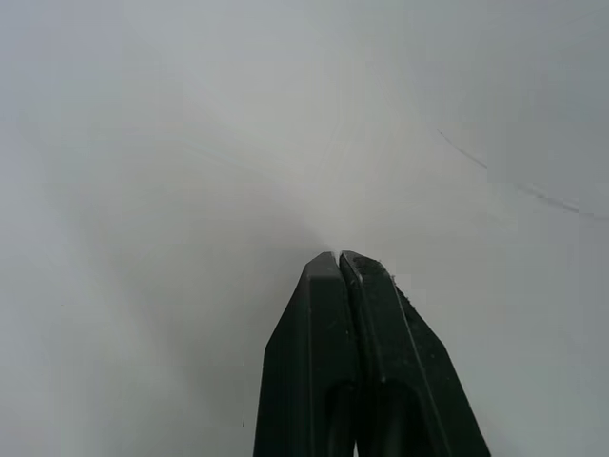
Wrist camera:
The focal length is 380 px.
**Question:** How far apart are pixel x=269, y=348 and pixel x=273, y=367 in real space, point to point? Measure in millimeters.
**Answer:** around 4 millimeters

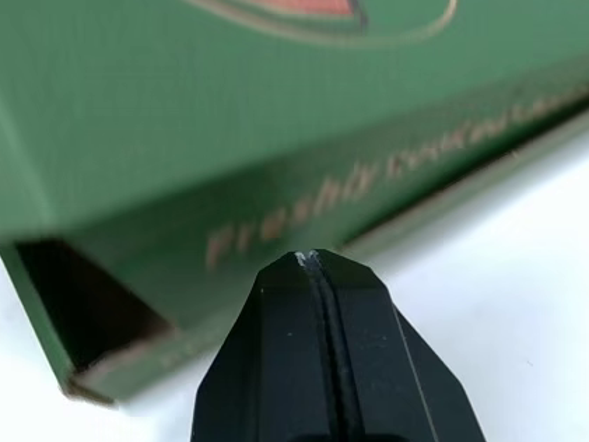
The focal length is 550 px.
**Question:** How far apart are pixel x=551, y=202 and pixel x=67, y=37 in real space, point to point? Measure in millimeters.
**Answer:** around 155 millimeters

